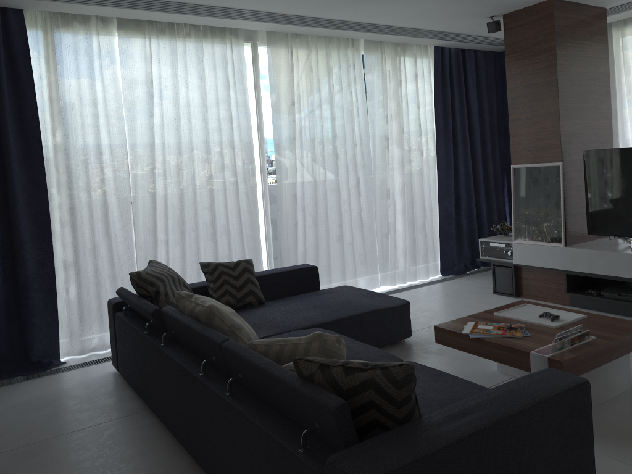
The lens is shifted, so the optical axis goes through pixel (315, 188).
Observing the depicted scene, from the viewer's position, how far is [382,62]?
5602mm

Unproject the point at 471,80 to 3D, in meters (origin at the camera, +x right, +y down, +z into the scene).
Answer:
(1.81, -1.25, 6.33)

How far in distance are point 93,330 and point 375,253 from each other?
274 cm

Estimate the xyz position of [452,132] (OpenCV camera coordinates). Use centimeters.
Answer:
(153, -63, 612)

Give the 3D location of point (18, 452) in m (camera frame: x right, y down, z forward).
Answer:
(-1.46, 1.30, 2.67)

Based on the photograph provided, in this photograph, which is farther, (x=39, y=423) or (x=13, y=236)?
(x=13, y=236)

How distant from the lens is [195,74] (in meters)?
4.62

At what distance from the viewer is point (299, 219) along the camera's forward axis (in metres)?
5.12

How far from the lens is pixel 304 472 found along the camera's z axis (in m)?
1.58

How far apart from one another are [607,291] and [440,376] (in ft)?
8.00

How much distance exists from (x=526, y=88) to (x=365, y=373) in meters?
3.78

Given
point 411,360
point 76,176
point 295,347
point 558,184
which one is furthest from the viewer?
point 558,184

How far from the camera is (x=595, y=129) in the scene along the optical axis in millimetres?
4776

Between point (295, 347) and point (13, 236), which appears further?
point (13, 236)

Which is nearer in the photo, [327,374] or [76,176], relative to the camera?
[327,374]

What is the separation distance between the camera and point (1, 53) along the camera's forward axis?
3759 mm

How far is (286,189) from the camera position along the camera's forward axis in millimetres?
5058

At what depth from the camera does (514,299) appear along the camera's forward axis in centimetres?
489

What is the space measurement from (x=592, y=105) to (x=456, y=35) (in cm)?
150

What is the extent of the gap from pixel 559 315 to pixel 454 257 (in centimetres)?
300

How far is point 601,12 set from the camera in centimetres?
485

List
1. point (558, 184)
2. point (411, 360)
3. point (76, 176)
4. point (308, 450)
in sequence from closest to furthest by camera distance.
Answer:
1. point (308, 450)
2. point (411, 360)
3. point (76, 176)
4. point (558, 184)

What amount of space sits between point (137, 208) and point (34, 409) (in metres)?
1.63
